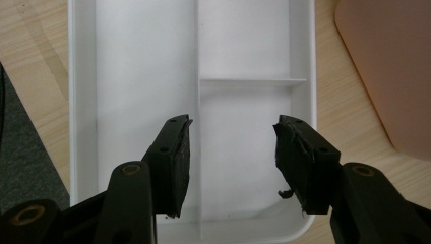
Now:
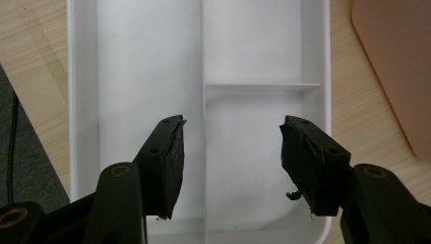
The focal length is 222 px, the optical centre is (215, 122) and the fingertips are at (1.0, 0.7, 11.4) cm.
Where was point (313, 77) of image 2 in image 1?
[300, 73]
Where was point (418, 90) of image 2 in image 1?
[394, 86]
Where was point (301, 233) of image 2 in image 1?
[289, 221]
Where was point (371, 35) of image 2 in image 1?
[352, 35]
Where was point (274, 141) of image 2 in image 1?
[265, 134]
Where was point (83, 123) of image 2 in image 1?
[83, 120]
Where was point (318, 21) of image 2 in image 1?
[304, 22]
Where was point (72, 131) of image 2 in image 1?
[72, 127]
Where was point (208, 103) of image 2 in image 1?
[202, 98]
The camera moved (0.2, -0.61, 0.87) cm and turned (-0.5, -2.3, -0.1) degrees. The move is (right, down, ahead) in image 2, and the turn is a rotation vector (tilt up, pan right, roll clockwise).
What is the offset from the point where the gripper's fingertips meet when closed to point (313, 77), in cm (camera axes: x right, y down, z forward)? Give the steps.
Same point in image 1: (300, 73)
Lens distortion: small
Corrected for the turn = (300, 73) rotated by (0.5, 2.3, 0.1) degrees = (311, 70)
Shift in y = 70 - 77 = -7 px, too small to triangulate
Depth by eye ≈ 15.0 cm
Right of the camera = (x - centre x) * depth / focal length = (313 - 215) * 15.0 / 222 = 6.6 cm
Down from the camera = (y - centre y) * depth / focal length = (77 - 122) * 15.0 / 222 = -3.0 cm
From the fingertips = (right, down, depth) - fingertips = (6.6, -3.0, 15.0) - (1.0, 0.7, 11.4) = (5.6, -3.7, 3.6) cm
Between the fingers? no
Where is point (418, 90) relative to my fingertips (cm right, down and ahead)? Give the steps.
Same point in image 1: (394, 86)
Lens distortion: small, but the parallax is too slight for a reliable depth
Depth by eye ≈ 13.9 cm
Right of the camera ≈ 12.9 cm
Down from the camera ≈ -2.0 cm
From the fingertips = (right, down, depth) - fingertips = (12.9, -2.0, 13.9) - (1.0, 0.7, 11.4) = (11.9, -2.7, 2.5) cm
Between the fingers? no
